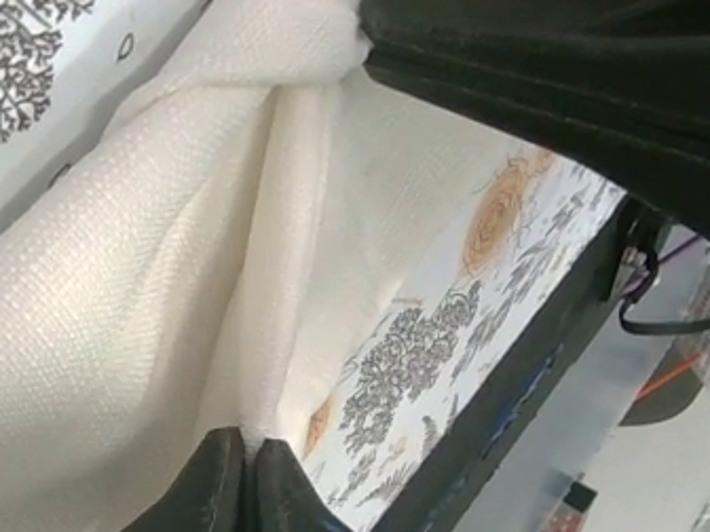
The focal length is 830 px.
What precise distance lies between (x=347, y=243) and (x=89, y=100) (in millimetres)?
82

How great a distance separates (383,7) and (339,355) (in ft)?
0.294

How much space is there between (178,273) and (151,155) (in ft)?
0.076

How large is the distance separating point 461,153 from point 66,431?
12.9cm

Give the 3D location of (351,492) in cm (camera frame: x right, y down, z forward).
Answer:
(-0.1, 8.1, 29.0)

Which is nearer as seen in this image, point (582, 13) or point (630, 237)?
point (582, 13)

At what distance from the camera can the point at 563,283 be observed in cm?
42.1

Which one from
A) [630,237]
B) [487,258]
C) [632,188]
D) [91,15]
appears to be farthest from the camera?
[630,237]

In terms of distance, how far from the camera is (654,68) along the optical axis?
0.122 meters

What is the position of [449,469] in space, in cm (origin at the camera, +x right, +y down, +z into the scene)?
(4.5, 9.8, 39.7)

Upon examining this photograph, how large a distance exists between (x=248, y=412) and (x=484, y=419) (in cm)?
27.8

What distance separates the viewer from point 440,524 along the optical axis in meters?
0.430

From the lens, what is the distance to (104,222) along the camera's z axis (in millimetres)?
119

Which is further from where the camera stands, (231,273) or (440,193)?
(440,193)

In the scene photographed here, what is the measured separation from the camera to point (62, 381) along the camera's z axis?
0.120 meters

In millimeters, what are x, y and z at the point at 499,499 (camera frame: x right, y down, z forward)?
(95, 155, 550)

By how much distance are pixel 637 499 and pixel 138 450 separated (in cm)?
251.5

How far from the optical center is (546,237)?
0.355 meters

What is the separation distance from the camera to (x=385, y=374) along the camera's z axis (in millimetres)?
266

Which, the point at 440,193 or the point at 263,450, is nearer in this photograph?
the point at 263,450

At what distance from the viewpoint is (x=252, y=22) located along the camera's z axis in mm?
128

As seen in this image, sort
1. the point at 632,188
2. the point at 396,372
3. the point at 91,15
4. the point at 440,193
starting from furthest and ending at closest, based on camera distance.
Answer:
the point at 396,372 → the point at 440,193 → the point at 632,188 → the point at 91,15

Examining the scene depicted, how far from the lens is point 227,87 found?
0.131 m
